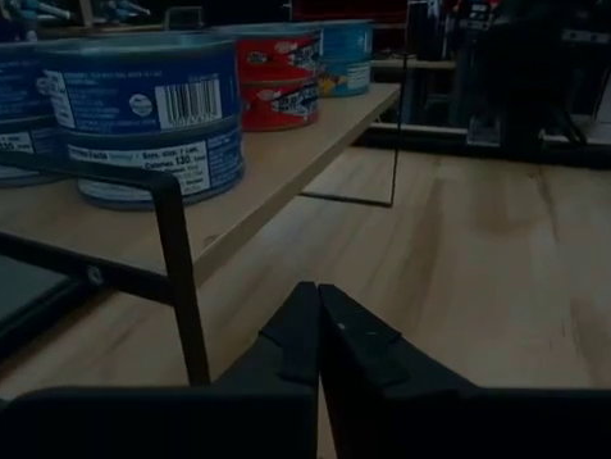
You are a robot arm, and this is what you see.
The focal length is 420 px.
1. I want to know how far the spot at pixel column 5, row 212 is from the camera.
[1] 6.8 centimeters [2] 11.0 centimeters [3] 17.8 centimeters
3
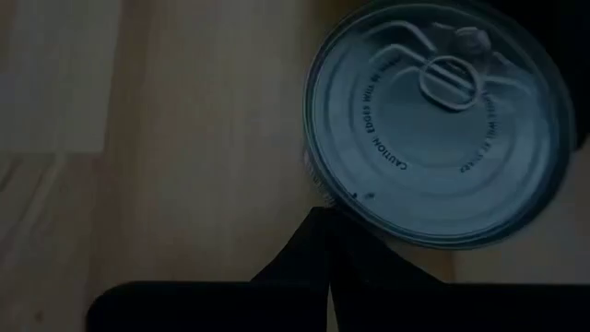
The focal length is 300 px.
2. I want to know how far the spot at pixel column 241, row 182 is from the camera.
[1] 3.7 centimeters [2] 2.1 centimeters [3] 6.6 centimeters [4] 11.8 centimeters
4
